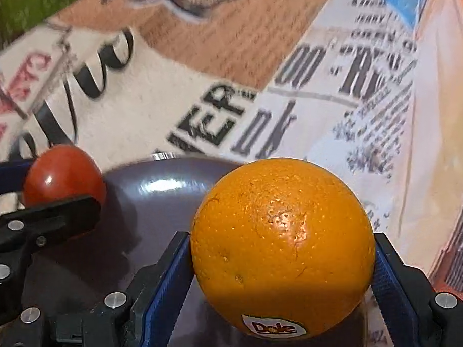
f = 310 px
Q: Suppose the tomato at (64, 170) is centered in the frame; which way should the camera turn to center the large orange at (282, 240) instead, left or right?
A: right
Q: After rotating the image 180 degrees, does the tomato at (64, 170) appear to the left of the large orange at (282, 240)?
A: no
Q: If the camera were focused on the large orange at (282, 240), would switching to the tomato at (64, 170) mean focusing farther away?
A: yes
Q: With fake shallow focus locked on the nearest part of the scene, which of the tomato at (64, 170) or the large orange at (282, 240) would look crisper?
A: the large orange
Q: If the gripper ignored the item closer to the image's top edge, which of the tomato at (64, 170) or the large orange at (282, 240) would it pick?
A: the large orange
